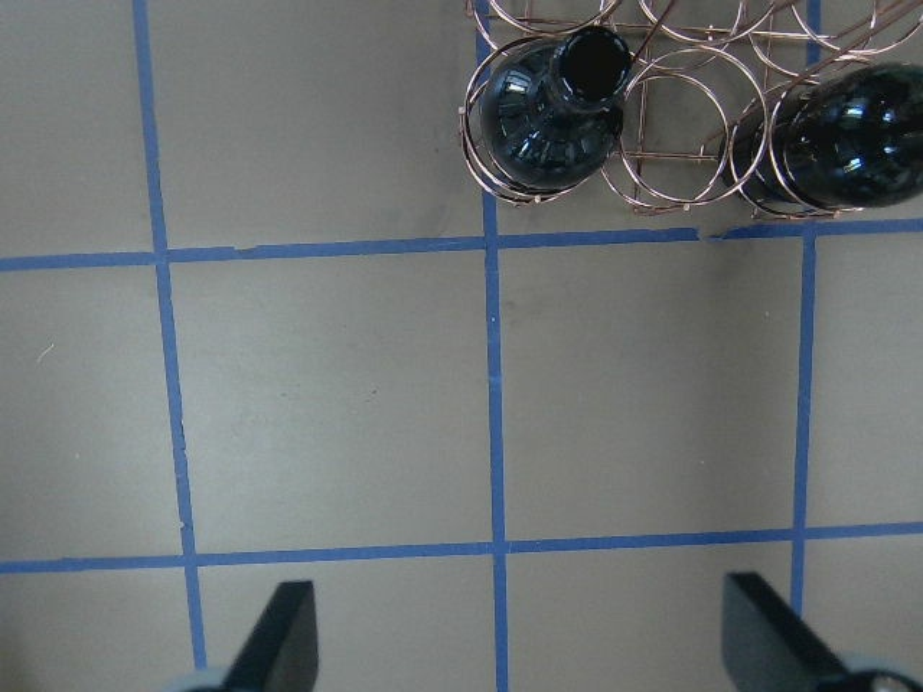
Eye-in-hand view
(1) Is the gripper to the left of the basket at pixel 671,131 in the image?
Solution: yes
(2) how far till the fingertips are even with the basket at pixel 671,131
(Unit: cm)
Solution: approx. 33.9 centimeters
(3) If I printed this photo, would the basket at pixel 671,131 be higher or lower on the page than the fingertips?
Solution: higher
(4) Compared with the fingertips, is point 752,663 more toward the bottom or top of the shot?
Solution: bottom
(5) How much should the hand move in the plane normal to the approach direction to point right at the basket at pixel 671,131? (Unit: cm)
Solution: right by 13.6 centimeters and up by 18.3 centimeters
